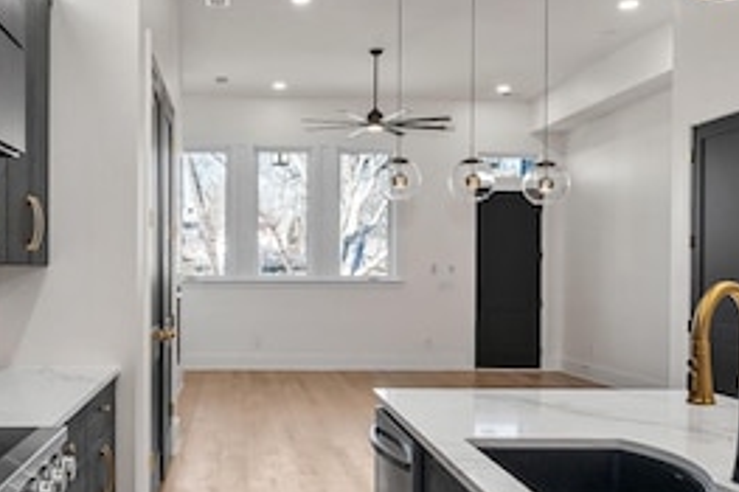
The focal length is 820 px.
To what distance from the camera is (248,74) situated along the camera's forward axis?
28.3 feet

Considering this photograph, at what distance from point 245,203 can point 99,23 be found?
6081mm

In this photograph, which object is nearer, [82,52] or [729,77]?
[82,52]

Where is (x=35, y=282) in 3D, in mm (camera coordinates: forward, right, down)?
(3306, -1414, 153)

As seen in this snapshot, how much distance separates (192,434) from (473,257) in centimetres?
495

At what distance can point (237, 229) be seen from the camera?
941cm

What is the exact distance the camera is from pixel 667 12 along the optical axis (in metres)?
7.08

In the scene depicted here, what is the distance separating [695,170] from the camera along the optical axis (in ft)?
19.0

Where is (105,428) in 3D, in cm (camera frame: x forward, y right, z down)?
(310, -104, 71)

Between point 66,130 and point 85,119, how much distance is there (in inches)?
3.8

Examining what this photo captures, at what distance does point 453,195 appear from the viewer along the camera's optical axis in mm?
9866

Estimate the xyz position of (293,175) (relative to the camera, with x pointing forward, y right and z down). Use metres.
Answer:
(9.63, -0.93, -0.82)

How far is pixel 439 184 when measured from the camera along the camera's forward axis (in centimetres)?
993

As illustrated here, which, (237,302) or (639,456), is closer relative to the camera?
(639,456)

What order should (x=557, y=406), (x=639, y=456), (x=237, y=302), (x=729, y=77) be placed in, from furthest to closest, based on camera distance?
1. (x=237, y=302)
2. (x=729, y=77)
3. (x=557, y=406)
4. (x=639, y=456)

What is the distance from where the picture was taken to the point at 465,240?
32.9ft

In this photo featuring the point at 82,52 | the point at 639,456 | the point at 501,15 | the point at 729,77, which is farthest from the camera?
the point at 501,15

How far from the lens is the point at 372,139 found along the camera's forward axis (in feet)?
31.9

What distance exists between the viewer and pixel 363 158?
9799 mm

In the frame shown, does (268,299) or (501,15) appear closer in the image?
(501,15)

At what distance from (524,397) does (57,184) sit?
6.80 ft

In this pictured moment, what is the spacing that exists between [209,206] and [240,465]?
4.74 m

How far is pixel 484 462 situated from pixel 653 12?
240 inches
